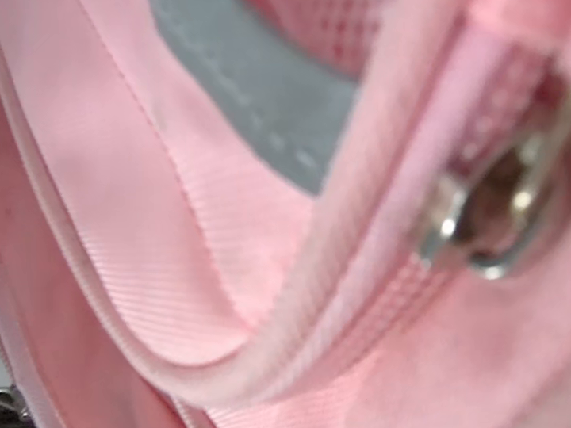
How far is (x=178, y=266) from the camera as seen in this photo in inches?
3.72

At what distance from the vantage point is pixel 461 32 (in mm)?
48

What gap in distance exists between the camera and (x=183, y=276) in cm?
9.3

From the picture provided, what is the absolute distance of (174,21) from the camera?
0.242ft

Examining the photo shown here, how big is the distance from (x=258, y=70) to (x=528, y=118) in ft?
0.098

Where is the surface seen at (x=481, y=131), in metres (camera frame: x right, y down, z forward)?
(0.019, -0.007, 0.049)

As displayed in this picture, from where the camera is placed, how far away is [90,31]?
0.373 feet

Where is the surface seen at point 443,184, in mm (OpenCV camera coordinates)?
(16, -3, 51)

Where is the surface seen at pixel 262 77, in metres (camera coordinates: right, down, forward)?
(-0.002, -0.014, 0.063)

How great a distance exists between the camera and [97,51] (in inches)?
4.40

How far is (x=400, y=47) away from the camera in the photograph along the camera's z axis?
0.049m

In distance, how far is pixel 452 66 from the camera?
4.8 centimetres

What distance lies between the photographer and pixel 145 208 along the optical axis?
0.332 ft
